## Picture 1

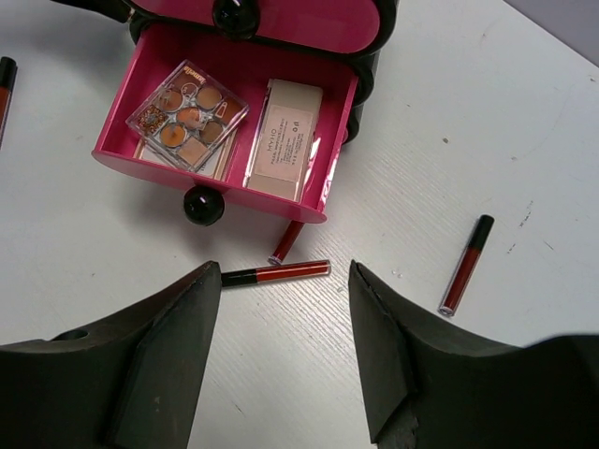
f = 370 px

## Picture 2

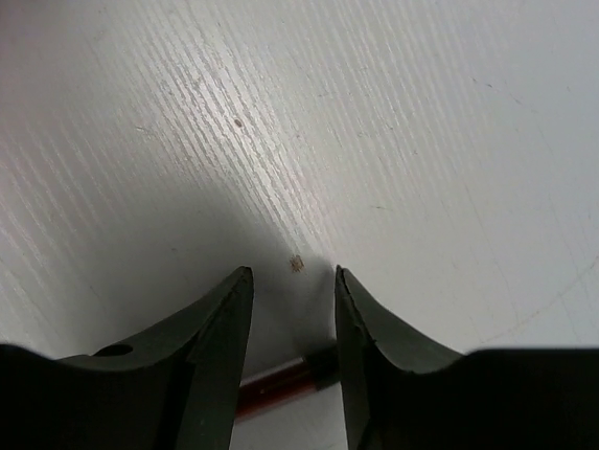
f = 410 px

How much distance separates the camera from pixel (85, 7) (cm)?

13.4

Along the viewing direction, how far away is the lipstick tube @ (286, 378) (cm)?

15.6

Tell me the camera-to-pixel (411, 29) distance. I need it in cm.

15.7

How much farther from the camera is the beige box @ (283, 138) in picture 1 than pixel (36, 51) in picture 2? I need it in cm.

15.8

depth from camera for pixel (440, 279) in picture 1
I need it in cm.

33.5

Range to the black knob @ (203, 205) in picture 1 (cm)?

25.8

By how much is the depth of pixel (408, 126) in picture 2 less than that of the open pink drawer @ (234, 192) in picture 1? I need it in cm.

10.6

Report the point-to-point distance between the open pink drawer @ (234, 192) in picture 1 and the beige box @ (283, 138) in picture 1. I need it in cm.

6.2

